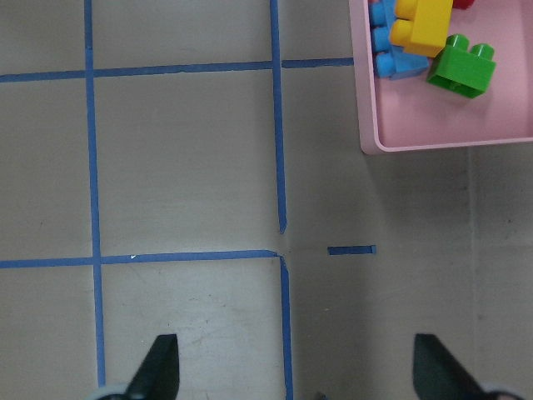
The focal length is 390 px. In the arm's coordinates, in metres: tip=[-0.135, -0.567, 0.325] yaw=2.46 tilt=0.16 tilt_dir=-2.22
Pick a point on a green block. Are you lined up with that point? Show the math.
Green block: pixel (461, 67)
Spot straight below the gripper: (282, 258)
Error right in the image ≈ 0.213 m
Error up in the image ≈ 0.220 m
Image right, in the arm's axes = (cos(yaw), sin(yaw)) = (cos(2.46), sin(2.46)) = (-0.777, 0.630)
Image up, in the arm's axes = (-sin(yaw), cos(yaw)) = (-0.630, -0.777)
Move = error right * image right + error up * image up = 0.213 * (-0.777, 0.630) + 0.220 * (-0.630, -0.777) = (-0.304, -0.037) m
New position = tip + move = (-0.135, -0.567) + (-0.304, -0.037) = (-0.439, -0.604) m
Distance to move = sqrt((-0.304)^2 + (-0.037)^2) = 0.306 m
Lined up (within 0.02 m)? 0.306 >= 0.02, so no
